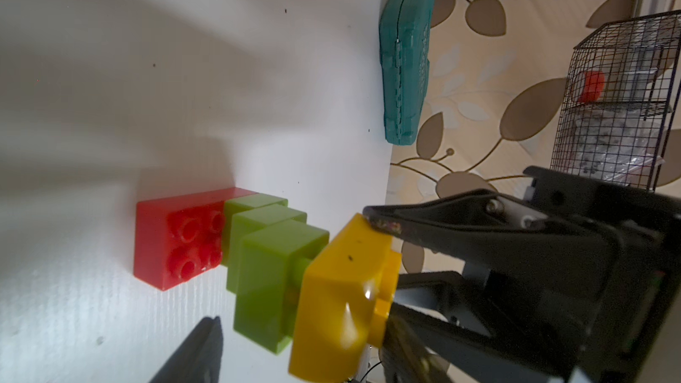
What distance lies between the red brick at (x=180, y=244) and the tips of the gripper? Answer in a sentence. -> The red brick at (x=180, y=244) is located 62 millimetres from the end effector's fingertips.
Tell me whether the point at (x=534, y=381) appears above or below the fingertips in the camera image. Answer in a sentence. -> The point at (x=534, y=381) appears below the fingertips in the camera image.
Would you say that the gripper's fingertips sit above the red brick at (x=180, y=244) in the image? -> No.
